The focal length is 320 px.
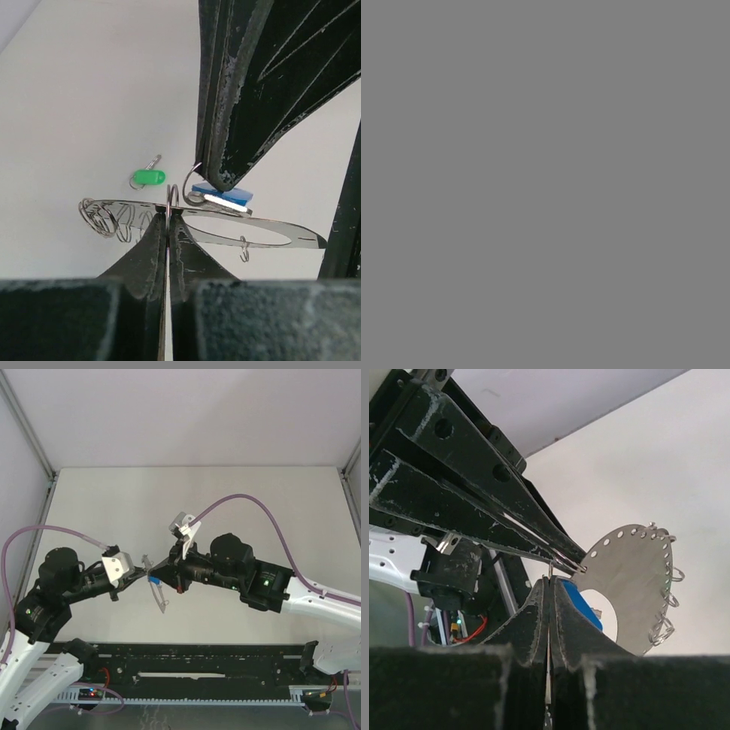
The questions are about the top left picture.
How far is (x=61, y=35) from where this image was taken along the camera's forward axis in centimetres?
66.1

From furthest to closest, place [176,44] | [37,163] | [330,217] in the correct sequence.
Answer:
[176,44] > [37,163] > [330,217]

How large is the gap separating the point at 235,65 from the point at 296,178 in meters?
0.365

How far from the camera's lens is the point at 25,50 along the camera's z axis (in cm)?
66.5

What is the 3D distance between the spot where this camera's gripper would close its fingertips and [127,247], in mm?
301

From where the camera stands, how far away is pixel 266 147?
4.32 inches

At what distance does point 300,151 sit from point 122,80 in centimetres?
32.4

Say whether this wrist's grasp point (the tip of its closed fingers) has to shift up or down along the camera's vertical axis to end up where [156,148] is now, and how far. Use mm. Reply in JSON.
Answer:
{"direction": "up", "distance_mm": 67}

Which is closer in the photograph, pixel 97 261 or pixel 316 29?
pixel 316 29

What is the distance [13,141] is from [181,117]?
0.995 feet

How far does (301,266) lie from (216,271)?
33.4 centimetres

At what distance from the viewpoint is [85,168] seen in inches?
19.80

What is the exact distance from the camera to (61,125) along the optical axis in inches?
21.81

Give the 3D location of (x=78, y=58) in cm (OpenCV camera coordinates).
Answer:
(-19.7, -23.6, 61.8)

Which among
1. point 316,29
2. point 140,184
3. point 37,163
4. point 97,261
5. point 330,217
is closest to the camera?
point 316,29

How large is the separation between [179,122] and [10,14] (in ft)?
1.602

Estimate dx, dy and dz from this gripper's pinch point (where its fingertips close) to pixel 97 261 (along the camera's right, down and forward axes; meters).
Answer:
(-0.107, 0.091, 0.284)

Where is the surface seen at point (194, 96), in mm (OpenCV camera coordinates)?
(23, -134, 518)

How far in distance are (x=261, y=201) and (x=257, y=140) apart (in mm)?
329

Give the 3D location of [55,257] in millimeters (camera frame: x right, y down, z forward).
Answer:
(-177, 109, 450)

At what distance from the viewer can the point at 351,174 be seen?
416 millimetres

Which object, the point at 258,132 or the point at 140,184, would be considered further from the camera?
the point at 140,184

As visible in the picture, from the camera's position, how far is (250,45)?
0.274ft

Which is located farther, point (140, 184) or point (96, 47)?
point (96, 47)

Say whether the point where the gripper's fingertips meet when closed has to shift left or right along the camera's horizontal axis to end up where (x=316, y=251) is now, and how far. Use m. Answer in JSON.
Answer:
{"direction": "right", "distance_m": 0.166}

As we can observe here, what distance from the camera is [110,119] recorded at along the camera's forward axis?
21.08 inches

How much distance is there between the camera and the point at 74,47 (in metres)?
0.636
